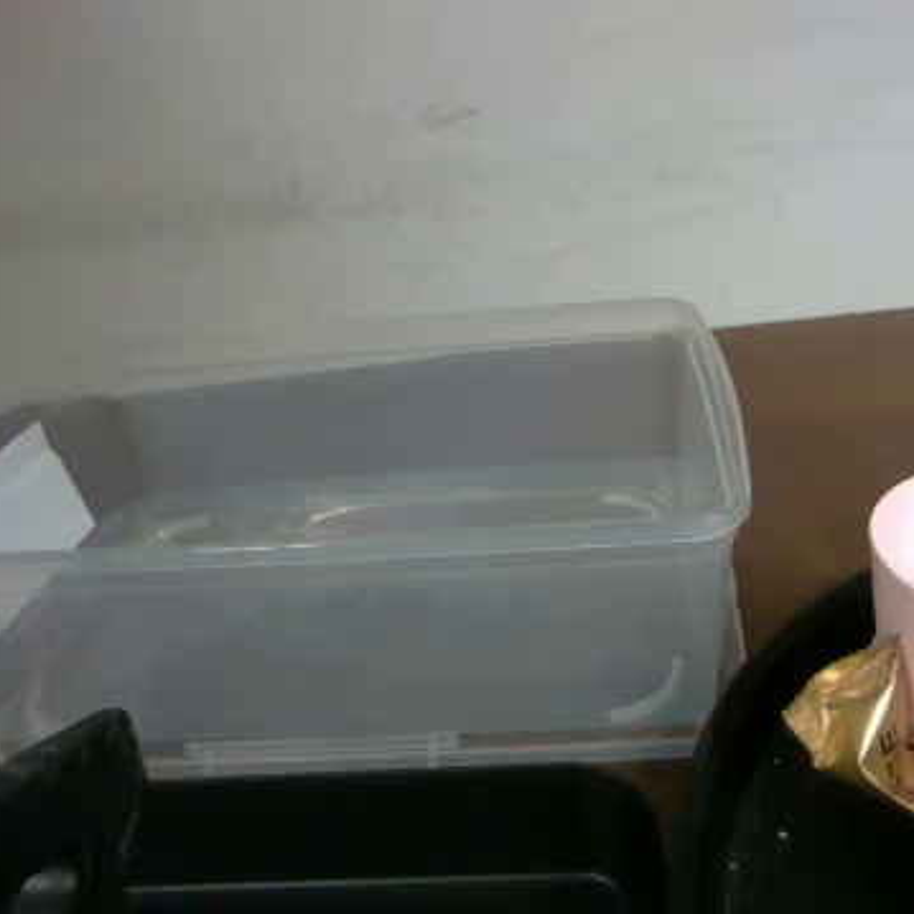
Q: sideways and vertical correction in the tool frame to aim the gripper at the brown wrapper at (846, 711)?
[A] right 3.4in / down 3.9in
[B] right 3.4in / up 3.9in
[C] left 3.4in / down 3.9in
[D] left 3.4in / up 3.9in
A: [A] right 3.4in / down 3.9in
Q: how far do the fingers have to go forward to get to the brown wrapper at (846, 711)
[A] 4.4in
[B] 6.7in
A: [A] 4.4in
